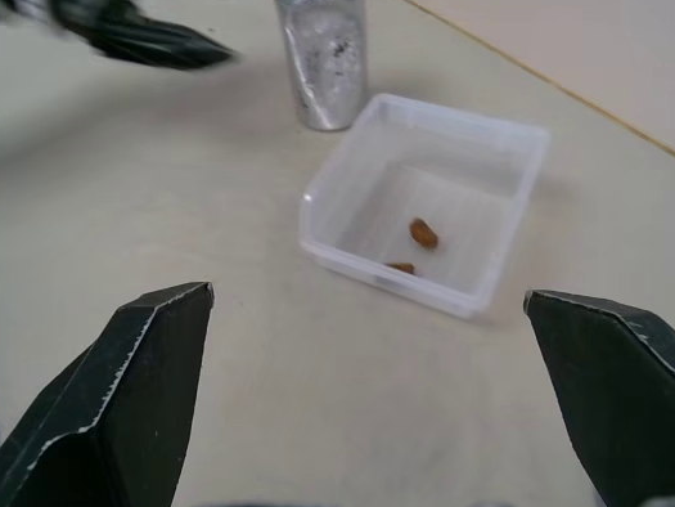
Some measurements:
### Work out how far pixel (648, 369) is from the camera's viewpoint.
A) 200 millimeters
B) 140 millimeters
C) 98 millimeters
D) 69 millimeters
D

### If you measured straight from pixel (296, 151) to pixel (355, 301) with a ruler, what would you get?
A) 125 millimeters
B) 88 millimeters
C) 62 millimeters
A

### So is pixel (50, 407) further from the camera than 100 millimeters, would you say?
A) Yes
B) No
B

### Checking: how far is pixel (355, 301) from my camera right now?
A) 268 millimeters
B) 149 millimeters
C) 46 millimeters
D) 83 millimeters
A

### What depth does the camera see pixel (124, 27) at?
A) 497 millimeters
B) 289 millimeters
B

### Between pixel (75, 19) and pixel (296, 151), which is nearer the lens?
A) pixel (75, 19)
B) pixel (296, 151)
A

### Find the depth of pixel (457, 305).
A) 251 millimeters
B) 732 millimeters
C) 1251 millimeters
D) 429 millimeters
A

